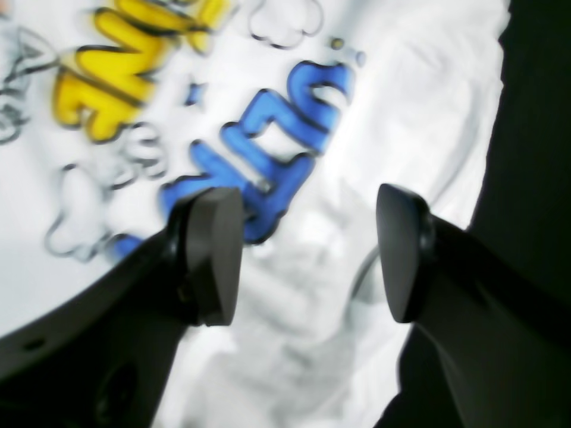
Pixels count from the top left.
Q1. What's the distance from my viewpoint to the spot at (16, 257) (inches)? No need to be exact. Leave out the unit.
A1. 8

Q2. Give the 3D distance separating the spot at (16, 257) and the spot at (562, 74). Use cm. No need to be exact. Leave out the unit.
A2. 48

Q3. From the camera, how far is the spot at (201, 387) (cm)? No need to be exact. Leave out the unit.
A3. 22

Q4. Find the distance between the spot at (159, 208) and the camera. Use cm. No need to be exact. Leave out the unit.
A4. 21

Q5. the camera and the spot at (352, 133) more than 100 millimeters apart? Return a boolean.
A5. True

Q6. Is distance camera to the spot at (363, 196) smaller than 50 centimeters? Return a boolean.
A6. True

